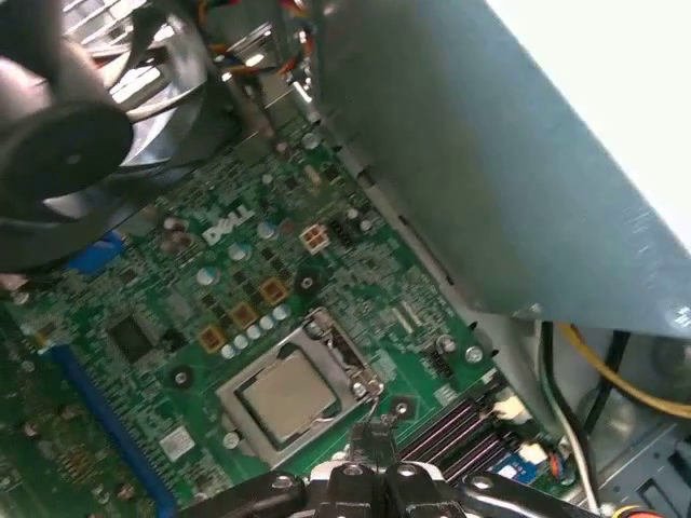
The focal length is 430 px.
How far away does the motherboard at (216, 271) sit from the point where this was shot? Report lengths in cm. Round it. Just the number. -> 21
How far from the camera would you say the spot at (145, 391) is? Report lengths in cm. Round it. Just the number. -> 20
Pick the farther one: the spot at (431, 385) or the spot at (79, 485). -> spot at (431, 385)
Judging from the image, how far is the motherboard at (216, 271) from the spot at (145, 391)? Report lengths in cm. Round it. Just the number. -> 7
